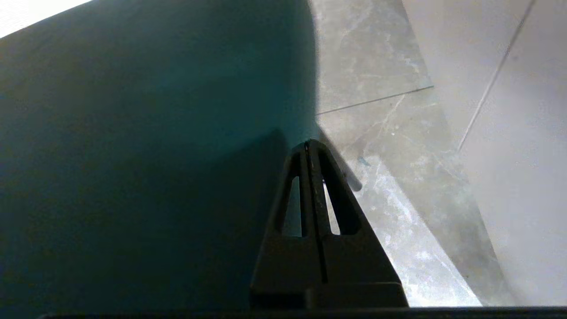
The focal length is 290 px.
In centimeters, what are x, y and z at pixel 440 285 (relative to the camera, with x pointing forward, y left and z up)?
(59.3, -32.5, -26.0)

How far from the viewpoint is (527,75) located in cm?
33.9

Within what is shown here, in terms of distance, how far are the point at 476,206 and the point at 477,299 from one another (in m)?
0.191

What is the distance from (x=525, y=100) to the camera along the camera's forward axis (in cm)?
35.4

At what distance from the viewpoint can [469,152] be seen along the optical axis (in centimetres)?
59.8

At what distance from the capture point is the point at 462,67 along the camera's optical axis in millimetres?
542

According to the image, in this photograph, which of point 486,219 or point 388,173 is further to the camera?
point 388,173

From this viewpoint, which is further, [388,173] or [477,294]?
[388,173]

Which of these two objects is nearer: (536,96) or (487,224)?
(536,96)

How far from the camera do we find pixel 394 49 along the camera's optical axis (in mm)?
850

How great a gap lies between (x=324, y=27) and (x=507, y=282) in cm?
86.8

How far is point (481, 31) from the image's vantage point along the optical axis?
43.6 cm

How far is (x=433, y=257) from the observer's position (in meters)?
0.617

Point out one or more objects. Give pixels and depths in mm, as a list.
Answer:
- pale slab panel [522,155]: 385 mm

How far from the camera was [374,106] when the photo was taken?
0.806 meters

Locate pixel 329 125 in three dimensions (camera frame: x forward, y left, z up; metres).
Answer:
(0.833, -0.129, 0.105)

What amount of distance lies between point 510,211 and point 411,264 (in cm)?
24.1

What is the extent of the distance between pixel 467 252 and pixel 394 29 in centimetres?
66.4
